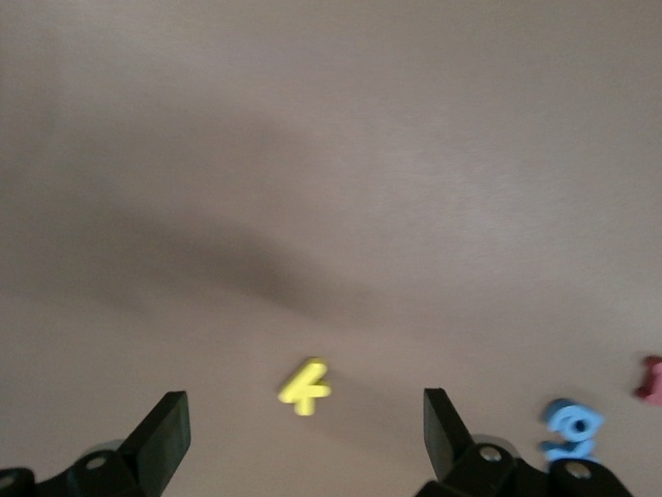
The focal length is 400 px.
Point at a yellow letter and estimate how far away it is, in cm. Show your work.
Pixel: (304, 386)
Opposite edges: (292, 404), (326, 366)
Span in pixels = √((326 − 292)² + (404 − 366)²) = 51 px
Real span ≈ 3.2 cm
Distance from the camera = focal length × real span ÷ span in pixels = 400 × 3.2 ÷ 51 = 25.1 cm
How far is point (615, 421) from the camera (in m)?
0.280
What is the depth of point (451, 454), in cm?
11.4
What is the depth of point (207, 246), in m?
0.236
